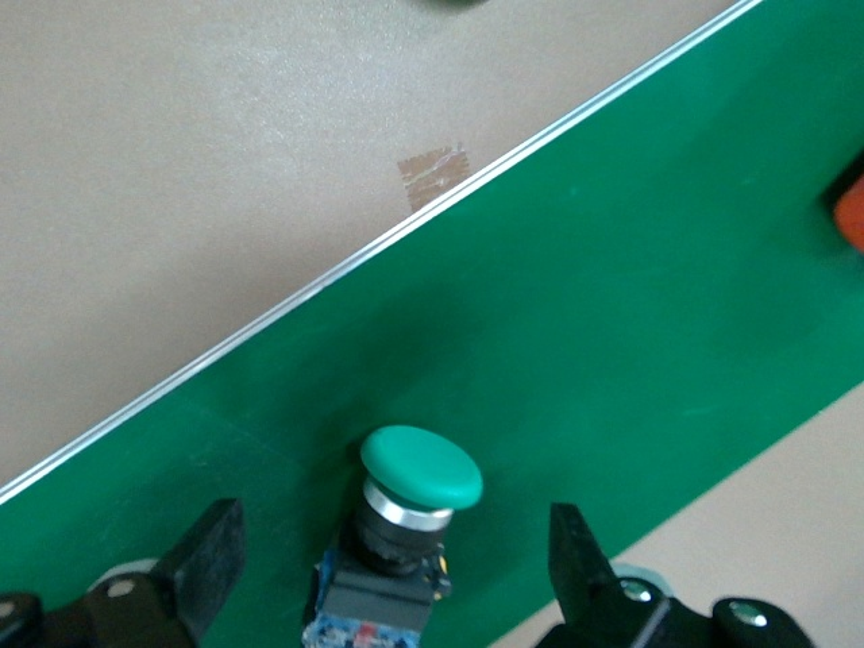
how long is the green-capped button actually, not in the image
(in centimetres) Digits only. 3.8
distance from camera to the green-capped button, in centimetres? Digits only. 15.3
